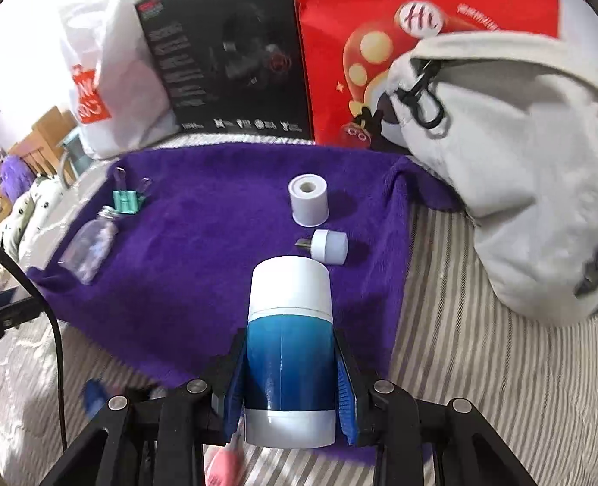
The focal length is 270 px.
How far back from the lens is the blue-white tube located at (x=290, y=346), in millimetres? Around 87 millimetres.
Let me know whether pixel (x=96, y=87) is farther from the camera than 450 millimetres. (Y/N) N.
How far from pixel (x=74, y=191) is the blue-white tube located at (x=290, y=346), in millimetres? Around 493 millimetres.
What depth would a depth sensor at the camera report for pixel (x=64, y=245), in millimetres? Around 208 millimetres.
